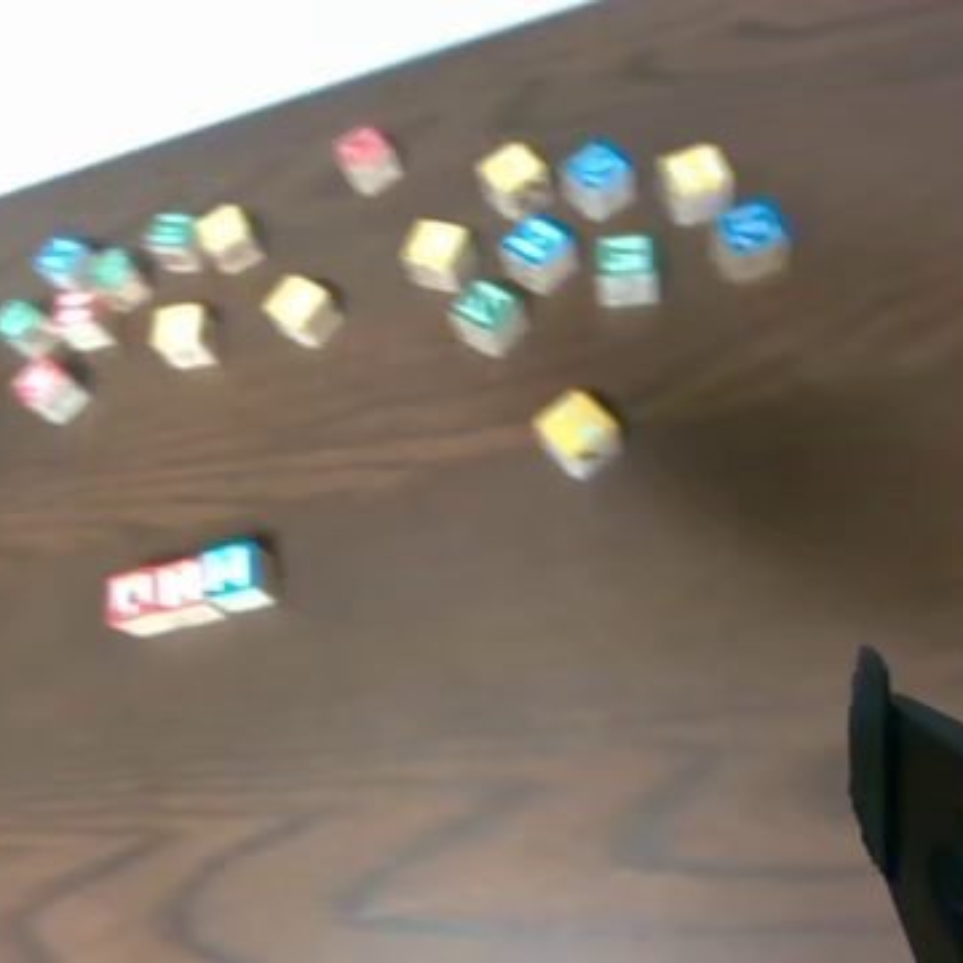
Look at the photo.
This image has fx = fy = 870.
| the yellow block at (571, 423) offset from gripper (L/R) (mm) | 96 right |
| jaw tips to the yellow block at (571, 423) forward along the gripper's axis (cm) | 36.7 |
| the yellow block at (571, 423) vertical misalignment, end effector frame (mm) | 97 down |
